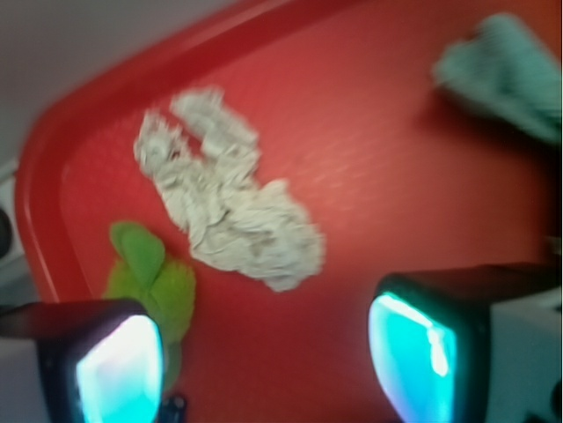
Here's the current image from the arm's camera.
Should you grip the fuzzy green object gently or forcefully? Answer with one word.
Gently

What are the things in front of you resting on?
A red tray

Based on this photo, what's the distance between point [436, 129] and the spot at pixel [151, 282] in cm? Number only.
14.0

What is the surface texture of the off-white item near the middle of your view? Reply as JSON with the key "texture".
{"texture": "crumpled"}

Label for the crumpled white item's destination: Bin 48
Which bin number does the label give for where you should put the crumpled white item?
The label says it should go in bin 48.

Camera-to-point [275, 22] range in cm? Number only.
12.9

